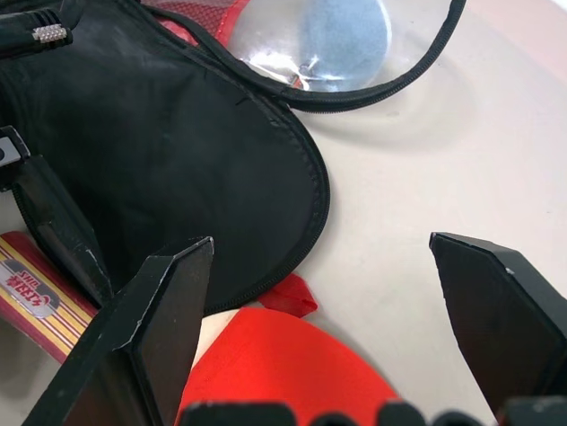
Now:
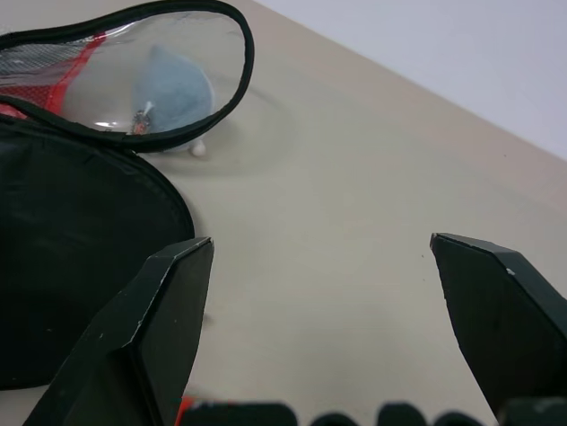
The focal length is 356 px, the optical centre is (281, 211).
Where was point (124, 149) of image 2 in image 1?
[279, 100]
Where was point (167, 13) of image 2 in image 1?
out of view
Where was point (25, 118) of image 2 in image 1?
[196, 45]
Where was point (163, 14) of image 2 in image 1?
out of view
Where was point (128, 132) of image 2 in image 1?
[288, 84]
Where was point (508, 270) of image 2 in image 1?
on the gripper
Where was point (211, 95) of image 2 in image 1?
[389, 58]
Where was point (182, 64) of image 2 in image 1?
[365, 14]
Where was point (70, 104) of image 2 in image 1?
[238, 36]
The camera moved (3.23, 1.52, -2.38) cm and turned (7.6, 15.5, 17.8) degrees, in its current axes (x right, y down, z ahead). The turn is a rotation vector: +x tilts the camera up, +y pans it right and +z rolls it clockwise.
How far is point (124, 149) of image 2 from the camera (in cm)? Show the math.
Match in image 1: (279, 100)
Lens distortion: small
Without the rotation = (279, 100) rotated by (-7.6, -15.5, -17.8) degrees = (155, 166)
Disparity in x = 155 - 124 = 31 px
Pixels from centre = 155 - 281 = -126 px
Depth = (focal length * move right - pixels from centre * move ahead) / disparity = (356 * 3.23 - (-126) * (-2.38)) / 31 = (1149.88 - 299.88) / 31 = 850 / 31 = 27.4 cm
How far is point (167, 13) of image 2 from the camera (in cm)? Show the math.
Match in image 1: out of view, so can't triangulate
Depth: about 32.6 cm
